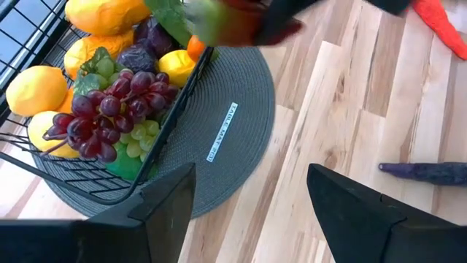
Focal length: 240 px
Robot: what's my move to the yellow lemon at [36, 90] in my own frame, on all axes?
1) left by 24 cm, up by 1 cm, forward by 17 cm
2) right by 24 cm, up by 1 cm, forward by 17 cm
1
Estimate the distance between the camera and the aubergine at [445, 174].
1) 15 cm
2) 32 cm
2
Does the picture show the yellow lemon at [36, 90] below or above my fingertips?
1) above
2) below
1
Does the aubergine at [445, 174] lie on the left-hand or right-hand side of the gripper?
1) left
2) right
2
